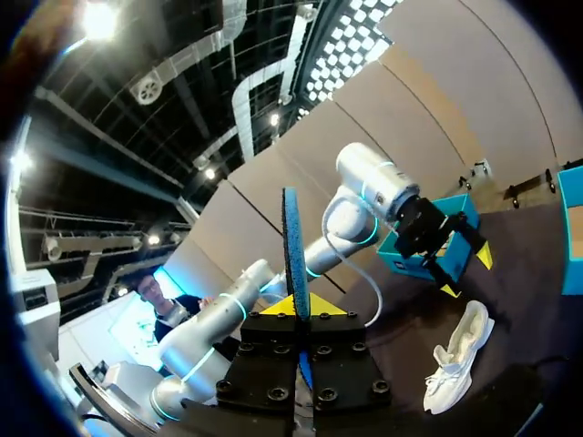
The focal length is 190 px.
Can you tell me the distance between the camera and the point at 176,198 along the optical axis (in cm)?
543.7

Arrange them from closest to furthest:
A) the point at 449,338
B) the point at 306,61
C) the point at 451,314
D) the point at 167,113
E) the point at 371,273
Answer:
the point at 449,338, the point at 451,314, the point at 371,273, the point at 167,113, the point at 306,61

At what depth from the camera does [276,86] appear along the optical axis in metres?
5.166

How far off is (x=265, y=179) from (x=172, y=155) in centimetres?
513.4

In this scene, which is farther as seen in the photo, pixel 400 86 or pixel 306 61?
pixel 306 61

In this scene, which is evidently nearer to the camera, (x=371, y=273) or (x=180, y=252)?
(x=371, y=273)

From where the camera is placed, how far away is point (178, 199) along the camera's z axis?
560.2cm

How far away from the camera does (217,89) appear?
157.12 inches

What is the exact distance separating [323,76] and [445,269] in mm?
6220

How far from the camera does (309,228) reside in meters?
1.828

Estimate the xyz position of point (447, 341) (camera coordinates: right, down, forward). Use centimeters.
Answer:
(39.7, 32.8, 34.3)

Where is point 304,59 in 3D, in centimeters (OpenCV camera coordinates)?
(0.3, -540.4, 459.1)

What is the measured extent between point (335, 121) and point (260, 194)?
3.679 feet

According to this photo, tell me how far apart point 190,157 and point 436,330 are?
6.939m

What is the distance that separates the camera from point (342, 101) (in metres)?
1.768

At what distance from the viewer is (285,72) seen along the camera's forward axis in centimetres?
446.7

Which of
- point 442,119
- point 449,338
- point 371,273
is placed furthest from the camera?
point 442,119

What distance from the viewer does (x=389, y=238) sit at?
81.5 centimetres

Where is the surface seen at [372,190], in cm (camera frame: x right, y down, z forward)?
(12.7, -6.2, 34.1)

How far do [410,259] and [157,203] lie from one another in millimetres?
7008

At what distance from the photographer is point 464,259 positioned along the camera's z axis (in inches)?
18.80

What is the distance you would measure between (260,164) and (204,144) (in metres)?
4.950
